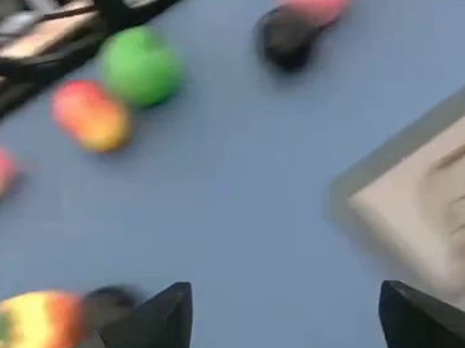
Which way is the small dark ball near (287, 29) from the hand, and how far along each of the hand's axes?
=> 3.0 cm to the right, 10.0 cm up and 35.4 cm forward, relative to the hand.
